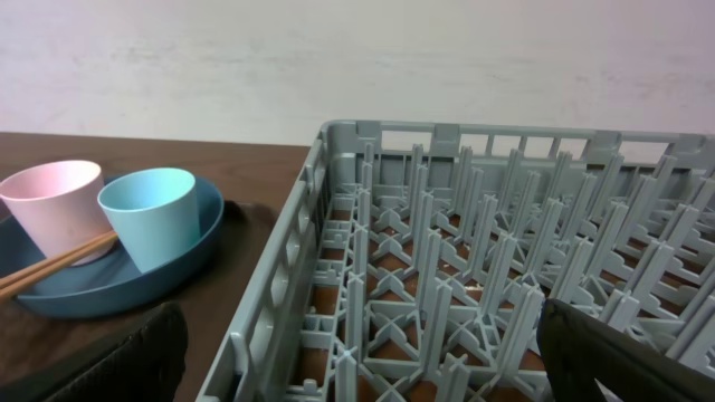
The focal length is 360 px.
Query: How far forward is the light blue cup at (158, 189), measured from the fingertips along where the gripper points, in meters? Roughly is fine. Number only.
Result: 0.24
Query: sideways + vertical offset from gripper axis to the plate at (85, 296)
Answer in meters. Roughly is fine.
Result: left 0.20 and down 0.10
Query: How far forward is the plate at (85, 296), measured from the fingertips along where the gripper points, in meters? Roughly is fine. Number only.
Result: 0.14
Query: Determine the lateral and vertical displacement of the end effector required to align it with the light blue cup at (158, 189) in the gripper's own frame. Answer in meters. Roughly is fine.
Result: left 0.18 and down 0.06
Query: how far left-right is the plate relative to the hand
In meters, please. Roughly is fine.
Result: left 0.20
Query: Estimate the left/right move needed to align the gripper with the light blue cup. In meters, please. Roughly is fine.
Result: left 0.18
